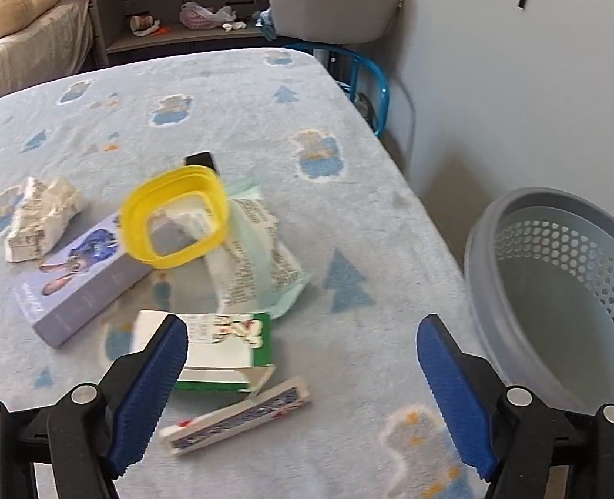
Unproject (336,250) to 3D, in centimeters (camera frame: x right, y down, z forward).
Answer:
(2.2, 0.1, 27.5)

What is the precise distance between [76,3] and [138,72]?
1116mm

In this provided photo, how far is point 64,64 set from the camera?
99.6cm

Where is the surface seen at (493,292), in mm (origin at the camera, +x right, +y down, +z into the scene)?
(125, 30, 219)

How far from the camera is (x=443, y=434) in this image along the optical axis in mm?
183

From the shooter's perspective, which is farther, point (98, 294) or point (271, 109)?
point (271, 109)

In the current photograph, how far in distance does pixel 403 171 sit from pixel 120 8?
129.8 centimetres

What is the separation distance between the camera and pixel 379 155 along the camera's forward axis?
1.191 feet

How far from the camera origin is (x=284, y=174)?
332 millimetres

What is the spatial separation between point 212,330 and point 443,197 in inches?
29.19

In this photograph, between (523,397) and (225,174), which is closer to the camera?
(523,397)

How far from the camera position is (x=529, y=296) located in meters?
0.393

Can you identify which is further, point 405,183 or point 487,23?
point 487,23

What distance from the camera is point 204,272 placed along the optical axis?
9.94 inches

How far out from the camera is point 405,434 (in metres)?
0.183

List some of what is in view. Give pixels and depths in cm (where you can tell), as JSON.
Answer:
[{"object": "green-and-white carton", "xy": [224, 352], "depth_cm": 18.6}, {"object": "crumpled paper", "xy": [42, 217], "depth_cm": 24.0}, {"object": "yellow plastic ring", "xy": [174, 217]}, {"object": "pale green wrapper", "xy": [259, 264], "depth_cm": 22.2}, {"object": "small flat card box", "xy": [236, 417], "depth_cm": 17.3}, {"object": "grey shelf", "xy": [109, 11], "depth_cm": 99.5}]

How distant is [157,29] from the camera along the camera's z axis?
1.140 meters

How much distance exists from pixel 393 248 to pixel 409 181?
0.764m
